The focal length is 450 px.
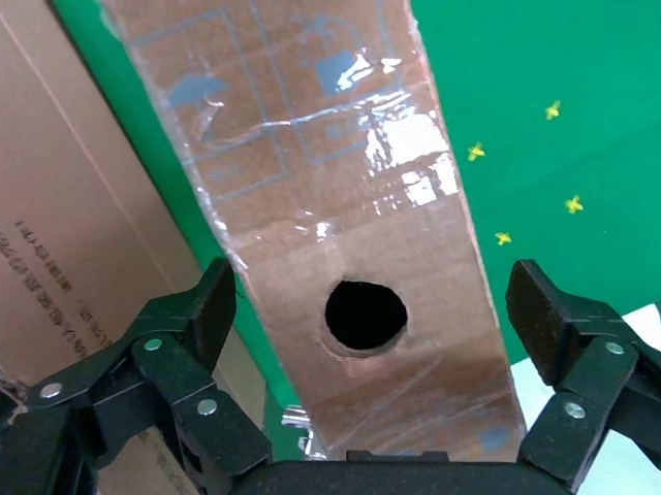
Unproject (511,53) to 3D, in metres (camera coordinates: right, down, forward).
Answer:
(0.125, -0.134, 0.305)

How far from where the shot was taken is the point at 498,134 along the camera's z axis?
0.325 meters

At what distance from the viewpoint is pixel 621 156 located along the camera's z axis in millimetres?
343

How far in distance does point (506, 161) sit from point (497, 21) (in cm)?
9.7

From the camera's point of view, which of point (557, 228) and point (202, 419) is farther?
point (557, 228)

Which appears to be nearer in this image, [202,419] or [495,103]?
[202,419]

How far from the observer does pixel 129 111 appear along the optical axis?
0.284 metres

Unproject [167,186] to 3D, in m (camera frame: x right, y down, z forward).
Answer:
(-0.108, -0.041, 0.304)

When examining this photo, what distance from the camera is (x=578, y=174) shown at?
1.132ft

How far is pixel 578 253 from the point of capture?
371 millimetres

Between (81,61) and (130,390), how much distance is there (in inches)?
9.20

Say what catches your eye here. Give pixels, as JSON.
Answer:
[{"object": "box", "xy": [343, 206]}]

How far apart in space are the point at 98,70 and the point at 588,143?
13.51 inches

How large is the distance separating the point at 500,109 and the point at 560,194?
0.088 metres

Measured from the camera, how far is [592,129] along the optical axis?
33.2cm

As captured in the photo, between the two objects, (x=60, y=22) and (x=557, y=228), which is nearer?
(x=60, y=22)

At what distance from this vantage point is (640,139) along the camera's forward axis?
340mm

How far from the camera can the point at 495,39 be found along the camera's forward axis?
0.300 m
